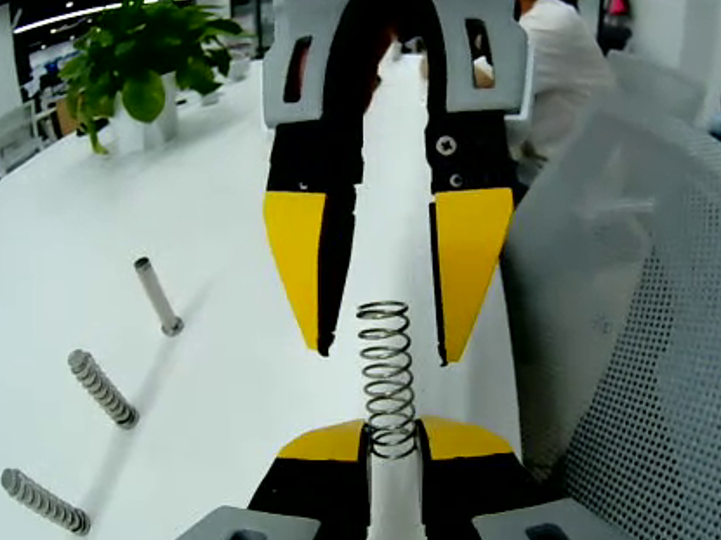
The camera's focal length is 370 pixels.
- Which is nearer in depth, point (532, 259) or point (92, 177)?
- point (532, 259)
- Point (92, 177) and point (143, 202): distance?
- 22.5 cm
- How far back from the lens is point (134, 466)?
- 15.7 cm
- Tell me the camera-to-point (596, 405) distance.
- 16.5 cm
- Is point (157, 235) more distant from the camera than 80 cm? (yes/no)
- no
